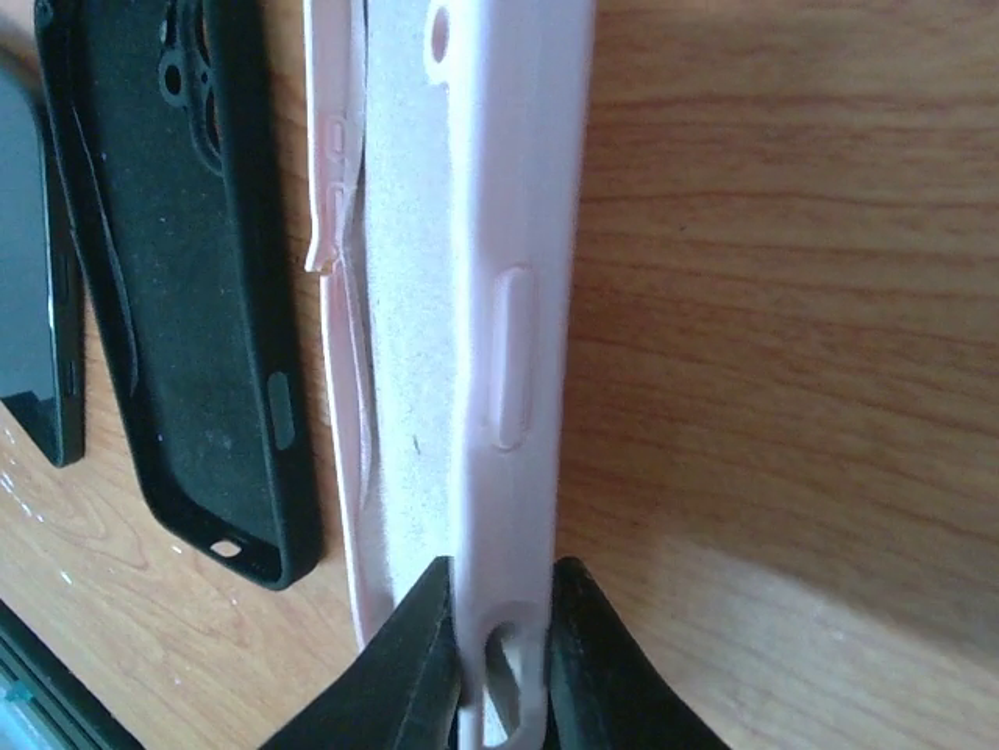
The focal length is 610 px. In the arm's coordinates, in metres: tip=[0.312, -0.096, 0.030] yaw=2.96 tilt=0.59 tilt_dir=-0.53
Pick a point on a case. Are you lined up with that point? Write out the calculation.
Case: pixel (153, 82)
Where the gripper would land: (573, 518)
Offset right in the image ≈ -0.108 m
Offset up in the image ≈ 0.085 m
Image right, in the arm's axes = (cos(yaw), sin(yaw)) = (cos(2.96), sin(2.96)) = (-0.984, 0.181)
Image up, in the arm's axes = (-sin(yaw), cos(yaw)) = (-0.181, -0.984)
Move = offset right × image right + offset up × image up = -0.108 × (-0.984, 0.181) + 0.085 × (-0.181, -0.984) = (0.091, -0.103) m
Goal = tip + move = (0.312, -0.096) + (0.091, -0.103) = (0.403, -0.199) m
Length of the move = √(0.091² + (-0.103)²) = 0.137 m
Lined up (within 0.02 m)? 0.137 ≥ 0.02, so no
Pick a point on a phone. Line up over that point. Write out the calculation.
Phone: pixel (39, 274)
Where the gripper would land: (573, 518)
Offset right in the image ≈ -0.190 m
Offset up in the image ≈ 0.035 m
Image right, in the arm's axes = (cos(yaw), sin(yaw)) = (cos(2.96), sin(2.96)) = (-0.984, 0.181)
Image up, in the arm's axes = (-sin(yaw), cos(yaw)) = (-0.181, -0.984)
Move = offset right × image right + offset up × image up = -0.190 × (-0.984, 0.181) + 0.035 × (-0.181, -0.984) = (0.181, -0.069) m
Goal = tip + move = (0.312, -0.096) + (0.181, -0.069) = (0.493, -0.165) m
Length of the move = √(0.181² + (-0.069)²) = 0.194 m
Lined up already (within 0.02 m)? 0.194 ≥ 0.02, so no
